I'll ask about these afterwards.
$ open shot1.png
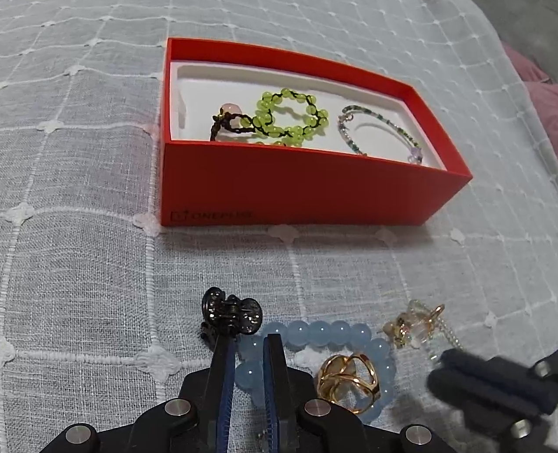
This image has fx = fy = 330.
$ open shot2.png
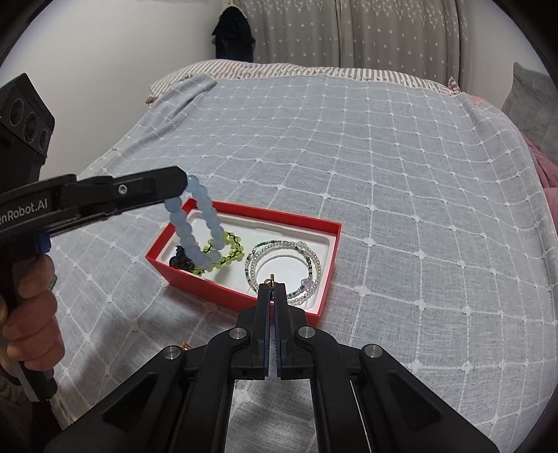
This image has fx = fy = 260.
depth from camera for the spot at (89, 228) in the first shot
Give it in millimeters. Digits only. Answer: 137
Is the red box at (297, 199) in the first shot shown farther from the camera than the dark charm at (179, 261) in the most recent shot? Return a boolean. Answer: False
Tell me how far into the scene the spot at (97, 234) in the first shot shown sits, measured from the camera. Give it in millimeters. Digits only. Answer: 137
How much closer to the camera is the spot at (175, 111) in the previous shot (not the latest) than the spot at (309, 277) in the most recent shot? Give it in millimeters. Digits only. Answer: 34
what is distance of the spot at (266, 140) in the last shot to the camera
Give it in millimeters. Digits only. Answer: 480
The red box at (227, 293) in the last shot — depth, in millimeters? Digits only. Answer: 166
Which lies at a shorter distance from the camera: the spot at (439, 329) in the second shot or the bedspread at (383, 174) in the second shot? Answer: spot at (439, 329) in the second shot
